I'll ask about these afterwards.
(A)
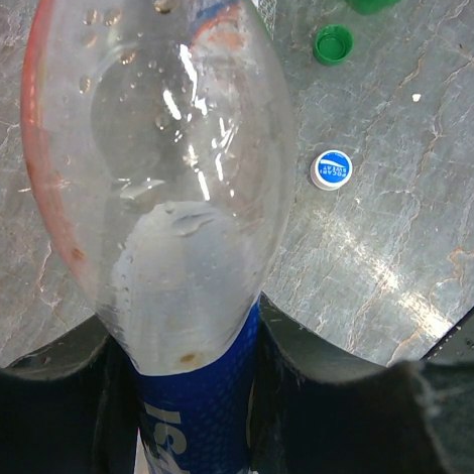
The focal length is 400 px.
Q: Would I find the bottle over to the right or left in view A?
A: left
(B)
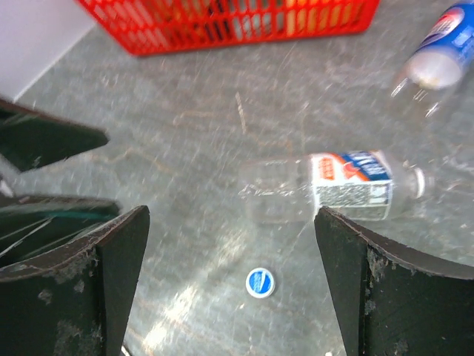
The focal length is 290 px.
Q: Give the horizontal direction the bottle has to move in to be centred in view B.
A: left
